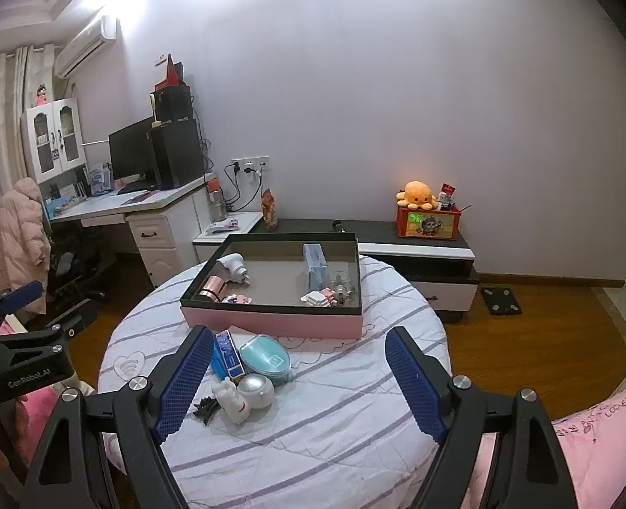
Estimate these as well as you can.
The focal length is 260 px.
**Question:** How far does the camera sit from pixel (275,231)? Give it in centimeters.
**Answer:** 144.1 cm

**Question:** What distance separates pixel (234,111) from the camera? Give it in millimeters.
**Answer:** 1326 mm

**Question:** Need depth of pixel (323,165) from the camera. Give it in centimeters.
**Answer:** 141.6 cm

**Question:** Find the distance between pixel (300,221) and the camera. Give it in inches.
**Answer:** 60.9 in

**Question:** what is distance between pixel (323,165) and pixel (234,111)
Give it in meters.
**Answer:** 0.616 m

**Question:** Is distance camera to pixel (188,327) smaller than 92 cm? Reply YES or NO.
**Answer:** YES

